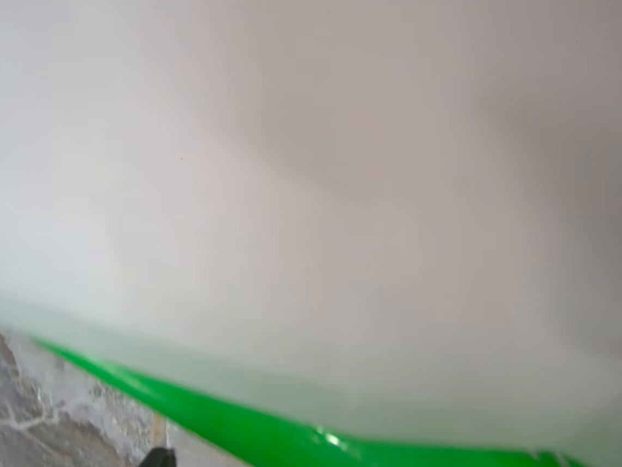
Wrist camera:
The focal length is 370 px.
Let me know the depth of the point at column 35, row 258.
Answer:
0.153m
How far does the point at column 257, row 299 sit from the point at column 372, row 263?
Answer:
0.049m
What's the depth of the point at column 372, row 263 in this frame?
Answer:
0.148m
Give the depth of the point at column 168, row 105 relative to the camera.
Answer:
0.138m
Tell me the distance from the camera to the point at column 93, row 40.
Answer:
0.135m
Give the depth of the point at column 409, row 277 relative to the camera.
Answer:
0.148m
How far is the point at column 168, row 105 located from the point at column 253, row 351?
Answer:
0.101m
